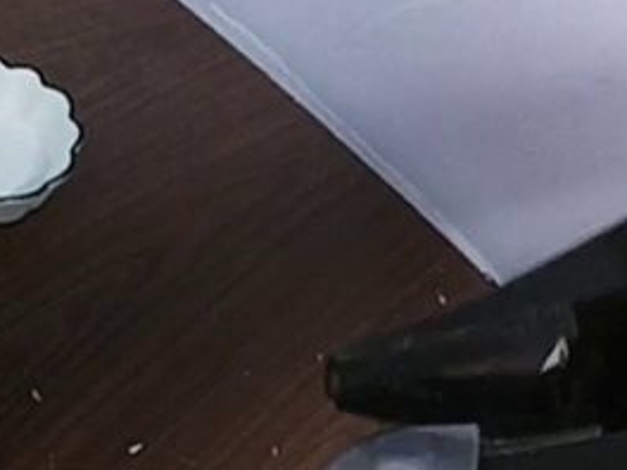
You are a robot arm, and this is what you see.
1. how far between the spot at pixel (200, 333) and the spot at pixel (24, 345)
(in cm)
12.2
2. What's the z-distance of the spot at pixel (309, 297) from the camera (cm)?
60.2
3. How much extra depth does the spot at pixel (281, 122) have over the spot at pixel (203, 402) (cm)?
21.4
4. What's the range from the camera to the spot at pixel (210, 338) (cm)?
53.7
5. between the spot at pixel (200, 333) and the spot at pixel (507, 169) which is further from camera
spot at pixel (507, 169)
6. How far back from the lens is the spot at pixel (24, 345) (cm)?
46.9
